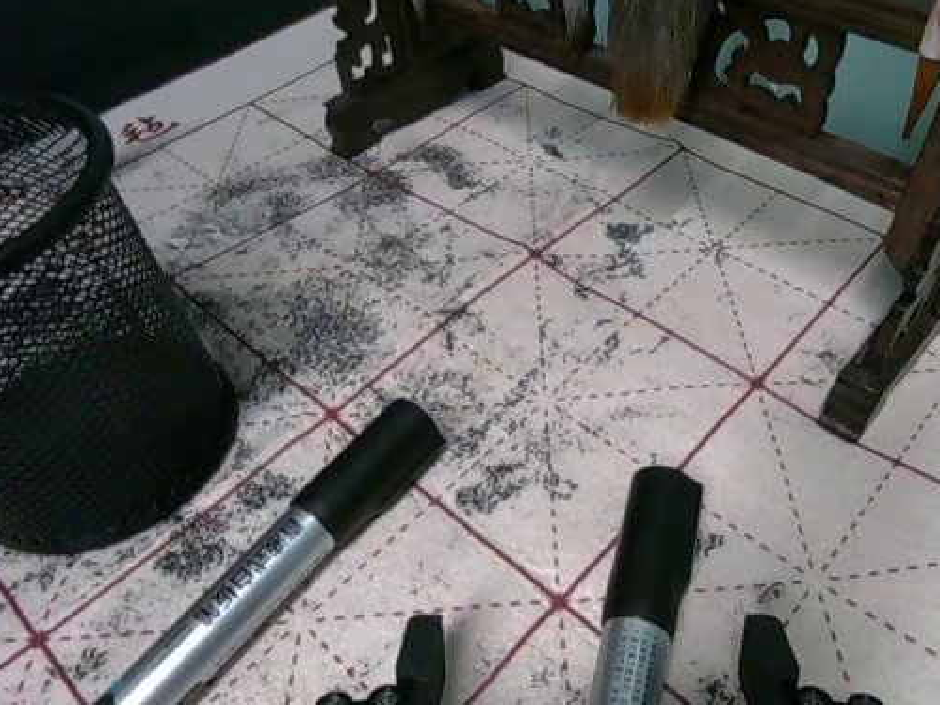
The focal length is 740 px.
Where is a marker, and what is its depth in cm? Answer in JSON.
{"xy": [364, 479], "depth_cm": 21.5}
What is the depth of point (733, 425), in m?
0.240
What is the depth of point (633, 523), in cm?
20.0
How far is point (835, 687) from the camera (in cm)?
18.7
